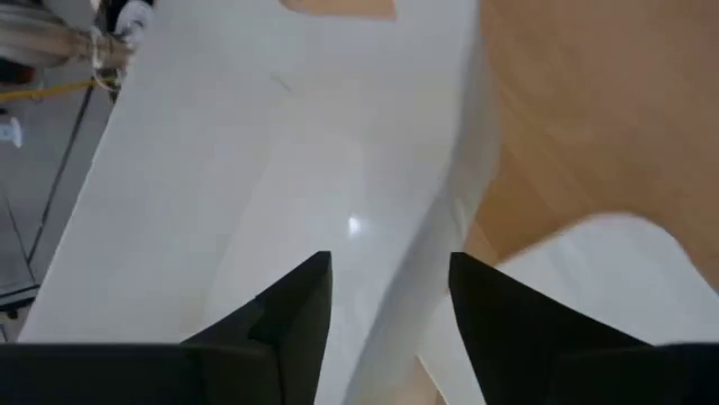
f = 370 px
the spot at pixel [355, 28] distance from lens	29 centimetres
the spot at pixel [571, 208] range from camera	22 centimetres
the spot at pixel [326, 191] vs the spot at pixel [689, 165] nearer	the spot at pixel [689, 165]
less depth (the spot at pixel [2, 263] vs the spot at pixel [613, 312])	the spot at pixel [613, 312]
distance the spot at pixel [2, 263] to the spot at pixel [571, 208]	449 centimetres
the spot at pixel [454, 114] depth estimate	26 centimetres
straight-line distance the spot at pixel [454, 114] to the spot at pixel [689, 165]	13 centimetres
